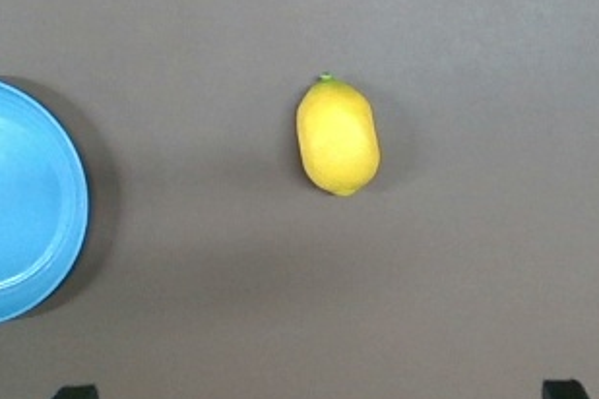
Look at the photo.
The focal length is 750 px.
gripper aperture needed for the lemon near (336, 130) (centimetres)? 5.5 centimetres
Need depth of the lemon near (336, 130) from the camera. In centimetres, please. 53.9 centimetres
